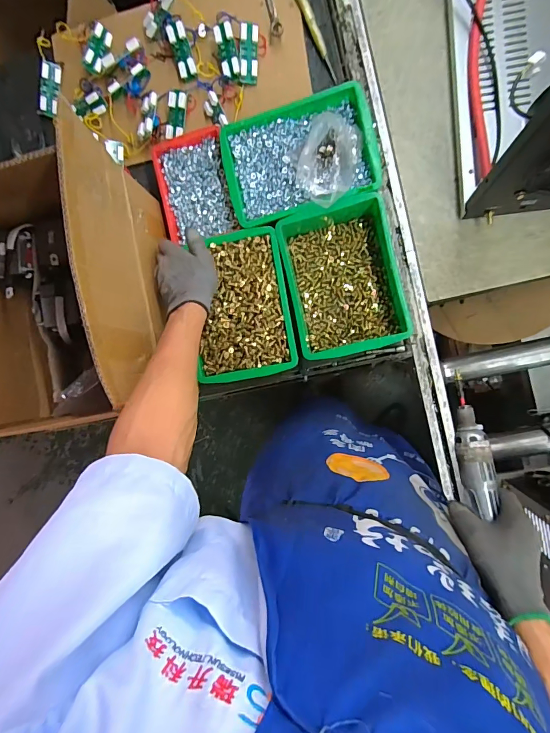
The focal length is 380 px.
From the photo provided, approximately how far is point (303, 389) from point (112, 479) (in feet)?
3.594

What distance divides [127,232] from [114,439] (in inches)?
13.47

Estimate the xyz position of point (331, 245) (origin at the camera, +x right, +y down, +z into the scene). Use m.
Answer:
(0.101, -0.218, 0.677)

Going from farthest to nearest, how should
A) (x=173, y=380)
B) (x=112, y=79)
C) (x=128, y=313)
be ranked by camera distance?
(x=112, y=79)
(x=128, y=313)
(x=173, y=380)

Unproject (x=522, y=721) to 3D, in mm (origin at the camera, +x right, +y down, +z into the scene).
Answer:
(135, 194, 206)

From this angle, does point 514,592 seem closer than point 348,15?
Yes

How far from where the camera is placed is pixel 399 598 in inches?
10.34

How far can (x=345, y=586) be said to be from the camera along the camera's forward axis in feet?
0.848

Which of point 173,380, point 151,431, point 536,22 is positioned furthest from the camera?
point 536,22

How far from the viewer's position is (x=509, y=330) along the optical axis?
0.849 m

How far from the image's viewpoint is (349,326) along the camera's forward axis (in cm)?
66.8

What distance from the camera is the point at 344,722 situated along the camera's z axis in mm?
169

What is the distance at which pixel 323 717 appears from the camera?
0.558 feet

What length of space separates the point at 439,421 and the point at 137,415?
0.516 metres

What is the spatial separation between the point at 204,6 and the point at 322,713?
3.231 feet

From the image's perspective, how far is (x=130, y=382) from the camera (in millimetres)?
456

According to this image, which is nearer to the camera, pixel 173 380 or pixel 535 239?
pixel 173 380

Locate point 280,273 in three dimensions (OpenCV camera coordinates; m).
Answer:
(0.009, -0.156, 0.634)

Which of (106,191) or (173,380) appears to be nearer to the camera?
(173,380)

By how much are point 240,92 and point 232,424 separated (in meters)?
1.109

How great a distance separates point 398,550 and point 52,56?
1070 mm

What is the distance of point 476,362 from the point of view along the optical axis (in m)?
0.669

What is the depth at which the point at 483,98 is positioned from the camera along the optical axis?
63.6 cm
